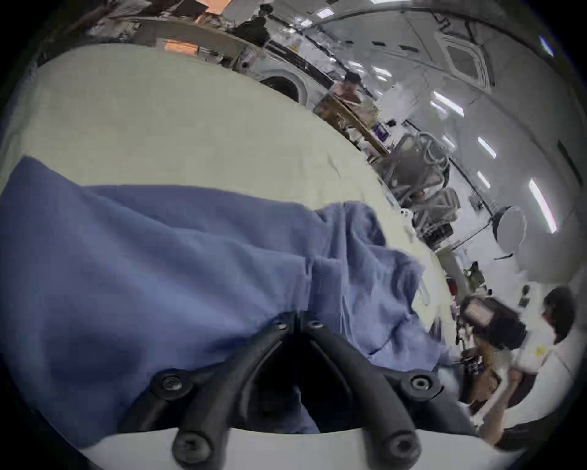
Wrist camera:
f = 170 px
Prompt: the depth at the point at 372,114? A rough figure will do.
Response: 47 in

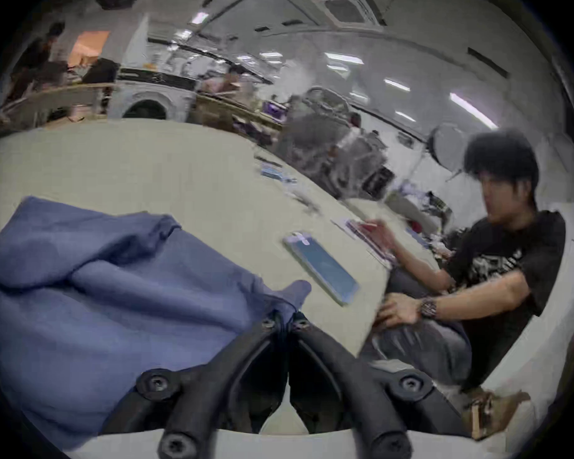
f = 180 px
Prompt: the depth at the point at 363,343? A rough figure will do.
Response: 8 in

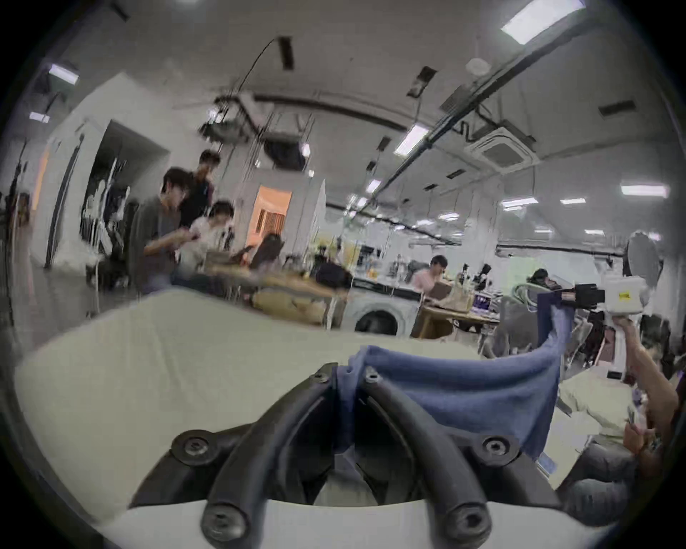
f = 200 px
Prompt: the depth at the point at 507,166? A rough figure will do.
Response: 98 in

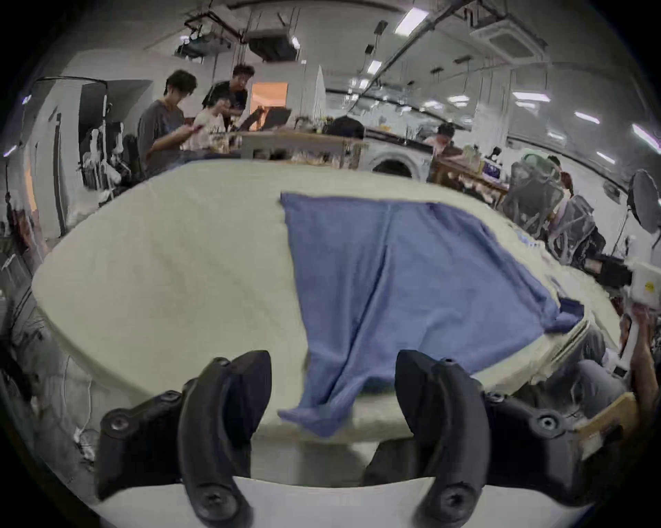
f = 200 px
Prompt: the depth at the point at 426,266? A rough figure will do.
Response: 11 in

